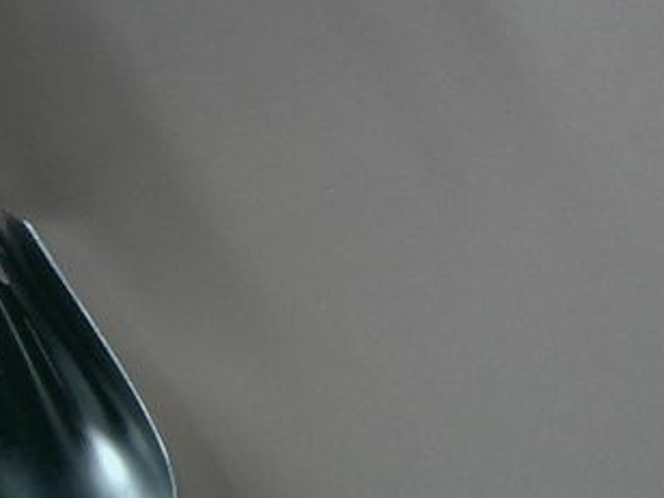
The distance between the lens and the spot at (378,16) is 33 centimeters.
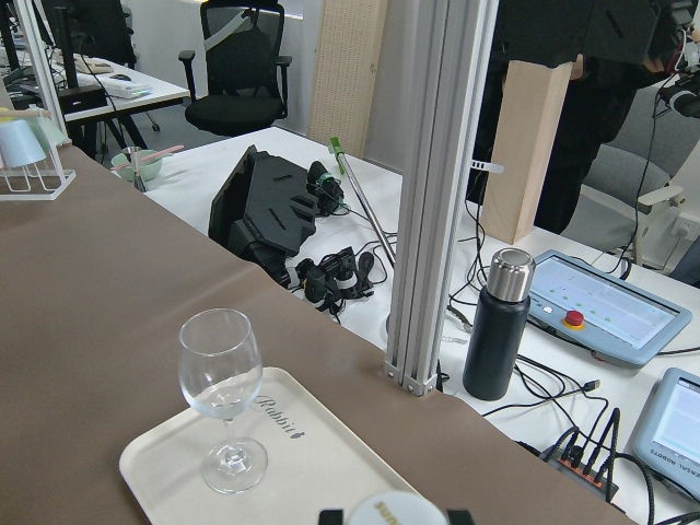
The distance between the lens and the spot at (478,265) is 109 centimeters.
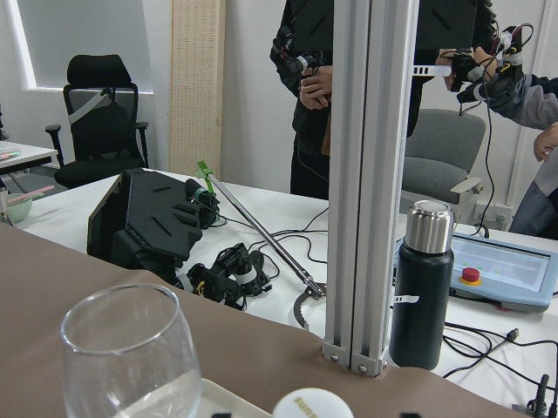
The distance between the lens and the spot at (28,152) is 189 centimeters.
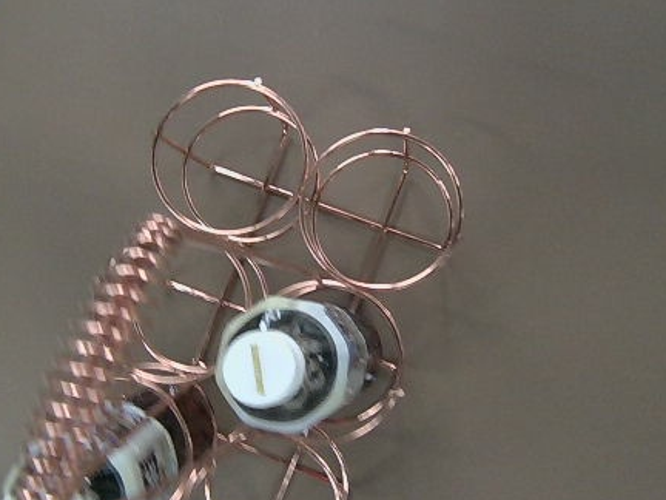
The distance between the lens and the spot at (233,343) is 32 centimeters.
